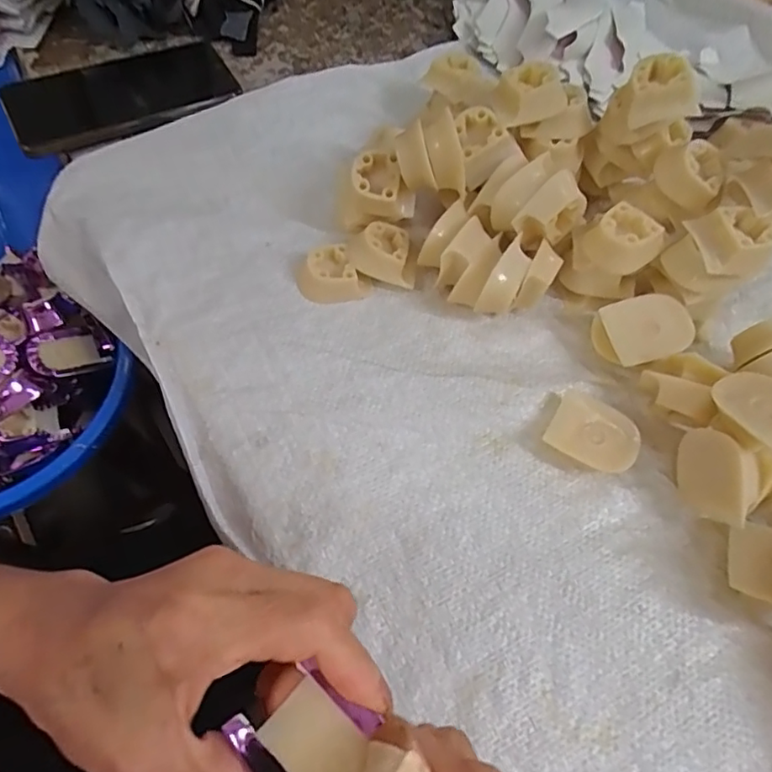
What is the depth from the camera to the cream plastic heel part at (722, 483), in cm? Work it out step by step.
Edge pixels: (718, 431), (718, 521)
True size across the line of sight ~ 4.7 cm
Apparent size = 521 - 431 = 90 px
Focal length ~ 550 px
Distance = focal length * true size / apparent size = 550 * 4.7 / 90 = 28.7 cm
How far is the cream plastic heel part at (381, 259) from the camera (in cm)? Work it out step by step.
Edge pixels: (381, 221), (381, 281)
True size across the line of sight ~ 3.9 cm
Apparent size = 281 - 221 = 60 px
Distance = focal length * true size / apparent size = 550 * 3.9 / 60 = 35.8 cm
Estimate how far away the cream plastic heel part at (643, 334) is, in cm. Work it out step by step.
Edge pixels: (592, 342), (690, 316)
True size across the line of sight ~ 6.1 cm
Apparent size = sqrt((690 - 592)**2 + (342 - 316)**2) = 101 px
Distance = focal length * true size / apparent size = 550 * 6.1 / 101 = 33.2 cm
